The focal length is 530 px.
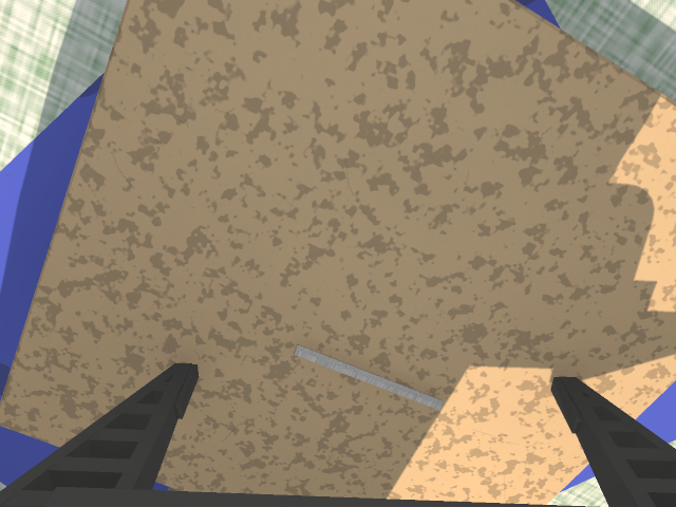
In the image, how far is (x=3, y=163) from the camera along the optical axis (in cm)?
16.9

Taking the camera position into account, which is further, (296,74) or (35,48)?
(35,48)

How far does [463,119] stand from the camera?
0.11 metres

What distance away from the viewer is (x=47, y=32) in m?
0.15

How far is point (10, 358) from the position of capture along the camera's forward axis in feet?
0.66

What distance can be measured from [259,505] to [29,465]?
0.609ft

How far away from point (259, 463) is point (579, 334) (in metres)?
0.10

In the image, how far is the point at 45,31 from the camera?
151mm

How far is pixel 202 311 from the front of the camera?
0.14 metres

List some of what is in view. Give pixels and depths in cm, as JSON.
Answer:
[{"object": "box", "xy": [358, 244], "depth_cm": 12.7}]

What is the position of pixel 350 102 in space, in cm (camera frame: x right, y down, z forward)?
(0.3, -3.2, 11.2)

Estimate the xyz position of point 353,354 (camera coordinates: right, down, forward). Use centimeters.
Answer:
(0.4, 2.7, 14.1)

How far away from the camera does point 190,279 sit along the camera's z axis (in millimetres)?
132

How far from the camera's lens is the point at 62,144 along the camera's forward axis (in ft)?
0.54

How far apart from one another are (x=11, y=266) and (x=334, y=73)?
14.2 cm

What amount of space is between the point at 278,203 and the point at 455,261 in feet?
0.15
